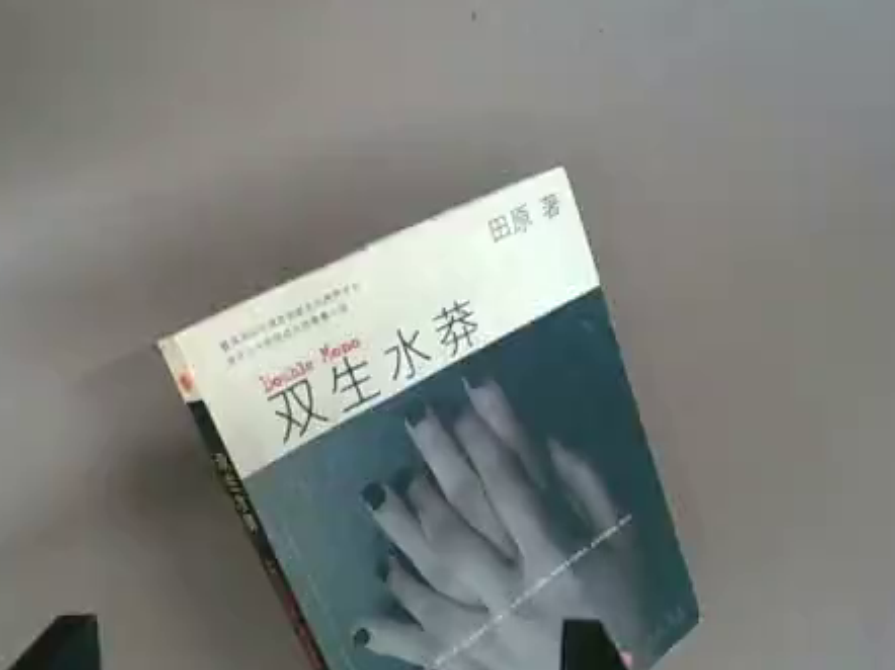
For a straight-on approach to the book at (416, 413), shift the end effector 2.0 centimetres to the right and 2.1 centimetres up.
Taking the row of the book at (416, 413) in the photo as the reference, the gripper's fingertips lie below it.
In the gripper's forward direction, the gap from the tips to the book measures 12.7 centimetres.
